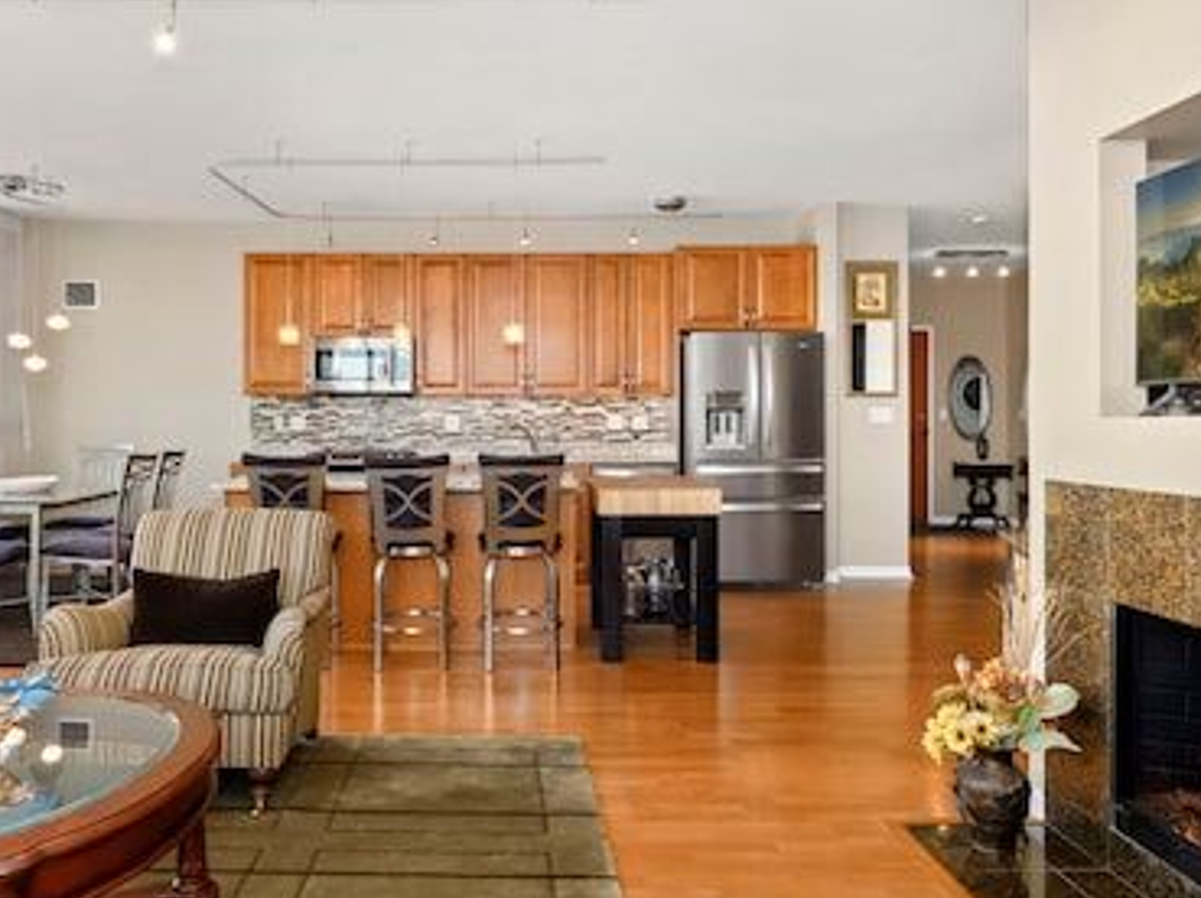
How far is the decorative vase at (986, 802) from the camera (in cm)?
277.3
